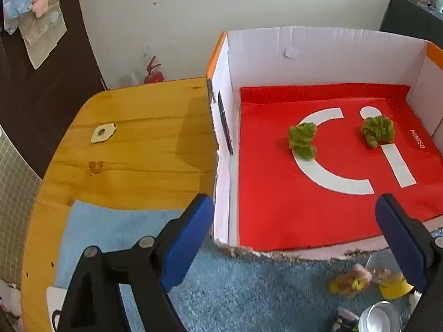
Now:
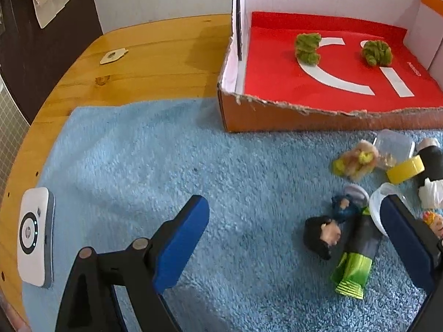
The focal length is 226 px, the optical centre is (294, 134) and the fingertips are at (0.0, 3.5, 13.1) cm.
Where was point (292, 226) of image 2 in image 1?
out of view
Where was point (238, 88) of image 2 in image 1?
[232, 201]
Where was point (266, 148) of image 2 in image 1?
[265, 272]
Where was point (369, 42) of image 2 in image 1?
[370, 118]
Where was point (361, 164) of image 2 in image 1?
[354, 289]
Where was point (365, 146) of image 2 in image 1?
[358, 273]
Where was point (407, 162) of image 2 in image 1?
[399, 284]
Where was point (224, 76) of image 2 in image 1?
[216, 213]
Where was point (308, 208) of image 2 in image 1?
[306, 324]
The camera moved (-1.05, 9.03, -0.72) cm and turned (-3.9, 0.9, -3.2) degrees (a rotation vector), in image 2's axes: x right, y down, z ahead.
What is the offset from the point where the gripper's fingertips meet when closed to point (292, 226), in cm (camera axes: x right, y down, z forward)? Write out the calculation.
In image 1: out of view, so can't triangulate
Depth by eye ≈ 13.7 cm
Right of the camera ≈ -0.2 cm
Down from the camera ≈ 5.9 cm
Offset = (right, down, depth) − fingertips = (-0.2, 5.9, 13.7) − (0.0, 3.5, 13.1) = (-0.2, 2.4, 0.6) cm
Would closing now pinch that exact spot? no
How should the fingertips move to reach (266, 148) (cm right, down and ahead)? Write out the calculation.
In image 1: (265, 272)
Lens distortion: too large to triangulate
Depth by eye ≈ 17.4 cm
Right of the camera = (x − centre x) × depth / focal length = (266 − 294) × 17.4 / 226 = -2.2 cm
Down from the camera = (y − centre y) × depth / focal length = (148 − 134) × 17.4 / 226 = 1.1 cm
Offset = (right, down, depth) − fingertips = (-2.2, 1.1, 17.4) − (0.0, 3.5, 13.1) = (-2.2, -2.4, 4.3) cm
Would closing now pinch that exact spot? no
